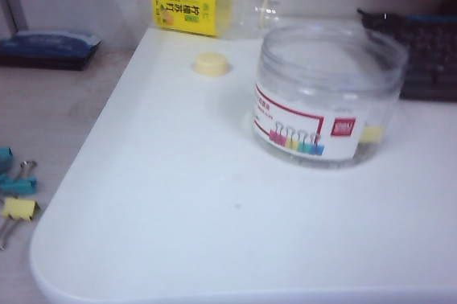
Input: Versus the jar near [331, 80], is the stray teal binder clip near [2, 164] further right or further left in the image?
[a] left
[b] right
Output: [a]
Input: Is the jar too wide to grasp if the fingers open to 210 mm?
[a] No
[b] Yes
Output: [a]
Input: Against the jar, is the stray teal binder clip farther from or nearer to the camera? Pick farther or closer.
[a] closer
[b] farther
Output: [b]
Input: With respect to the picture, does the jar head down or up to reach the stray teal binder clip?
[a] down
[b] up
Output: [a]
